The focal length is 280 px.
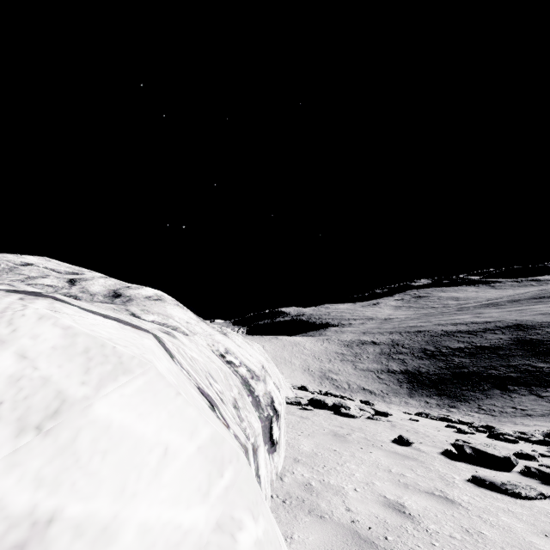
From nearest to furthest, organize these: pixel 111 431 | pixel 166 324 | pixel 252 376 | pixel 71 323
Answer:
pixel 111 431 → pixel 71 323 → pixel 166 324 → pixel 252 376

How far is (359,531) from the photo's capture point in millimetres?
3213

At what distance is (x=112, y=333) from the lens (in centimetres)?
155

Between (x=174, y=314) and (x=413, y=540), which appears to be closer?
(x=413, y=540)

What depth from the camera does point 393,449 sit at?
22.8 feet

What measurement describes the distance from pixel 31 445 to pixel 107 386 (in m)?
0.29

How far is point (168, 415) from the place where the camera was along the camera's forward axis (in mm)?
1180

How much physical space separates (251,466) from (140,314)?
3.05 meters

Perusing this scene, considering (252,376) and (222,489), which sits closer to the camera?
(222,489)

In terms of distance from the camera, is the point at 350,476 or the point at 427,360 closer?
the point at 350,476

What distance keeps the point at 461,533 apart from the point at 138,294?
5.98m

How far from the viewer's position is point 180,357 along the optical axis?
232 centimetres

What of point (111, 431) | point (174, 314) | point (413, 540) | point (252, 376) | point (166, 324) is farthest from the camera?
point (174, 314)

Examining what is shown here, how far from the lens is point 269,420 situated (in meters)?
4.35

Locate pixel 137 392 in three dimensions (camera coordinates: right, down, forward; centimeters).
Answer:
(-59, 50, 118)

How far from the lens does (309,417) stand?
9.98 metres

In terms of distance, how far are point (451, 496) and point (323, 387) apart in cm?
6199

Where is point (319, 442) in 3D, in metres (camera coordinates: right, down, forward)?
(1.09, 4.10, 6.74)

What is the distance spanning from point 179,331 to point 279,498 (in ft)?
8.89

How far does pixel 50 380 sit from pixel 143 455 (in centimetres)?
49

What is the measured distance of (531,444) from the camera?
1066 cm

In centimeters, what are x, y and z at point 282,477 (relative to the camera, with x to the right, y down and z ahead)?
(12, 327, 444)

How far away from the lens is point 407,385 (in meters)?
62.6
